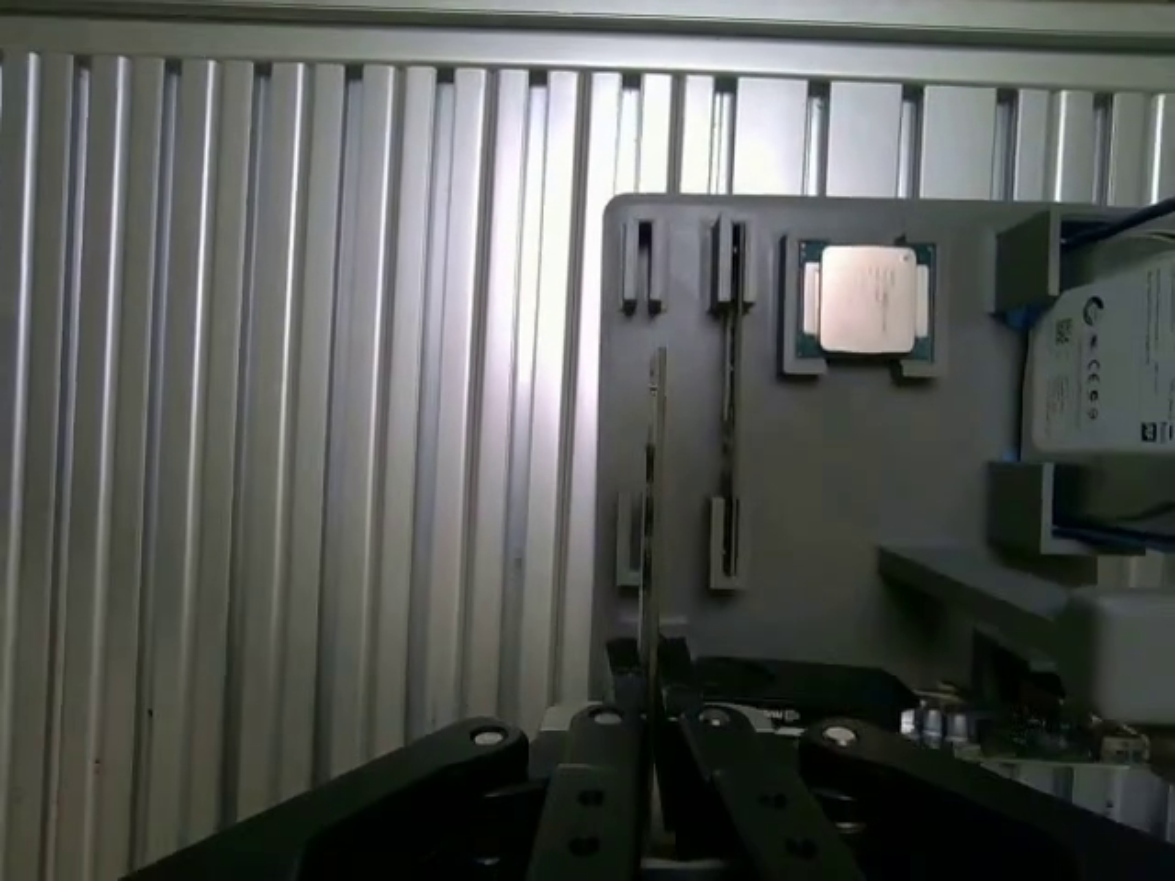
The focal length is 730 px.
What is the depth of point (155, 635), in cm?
31.2
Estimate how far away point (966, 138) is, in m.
0.30
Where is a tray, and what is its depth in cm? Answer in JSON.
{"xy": [827, 478], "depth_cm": 29.6}
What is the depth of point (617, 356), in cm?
30.1
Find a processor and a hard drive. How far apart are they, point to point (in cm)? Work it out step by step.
Processor: at (863, 300), depth ≈ 28.3 cm
Hard drive: at (1102, 377), depth ≈ 24.4 cm
Difference in the image plane ≈ 7.5 cm
Depth difference = 28.3 − 24.4 = 3.9 cm
Distance = √(difference in the image plane² + depth difference²) = √(7.5² + 3.9²) = 8.5 cm
